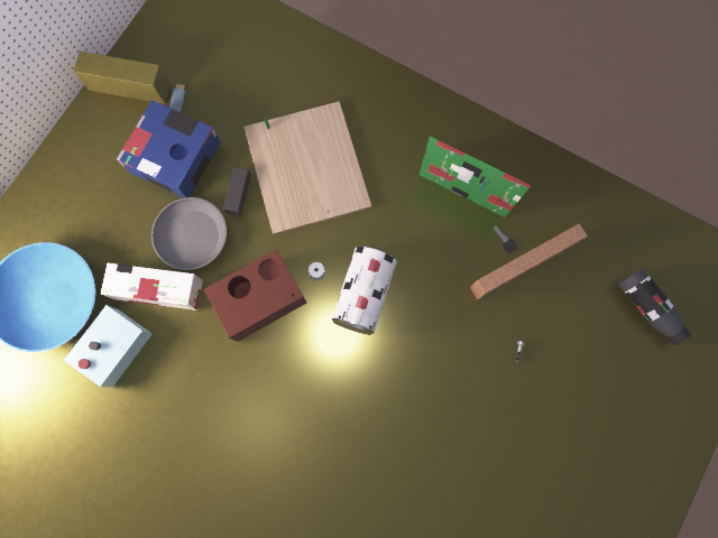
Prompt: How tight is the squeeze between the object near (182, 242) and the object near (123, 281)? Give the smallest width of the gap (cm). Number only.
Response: 0.9

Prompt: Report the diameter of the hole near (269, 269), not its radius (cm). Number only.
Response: 3.2

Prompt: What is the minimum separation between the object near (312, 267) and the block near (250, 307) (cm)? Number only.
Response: 2.4

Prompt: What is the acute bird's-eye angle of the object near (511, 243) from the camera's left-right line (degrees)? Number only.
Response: 55

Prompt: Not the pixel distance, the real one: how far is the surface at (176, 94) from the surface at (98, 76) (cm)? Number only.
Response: 12.0

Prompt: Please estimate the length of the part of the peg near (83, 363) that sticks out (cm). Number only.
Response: 0.9

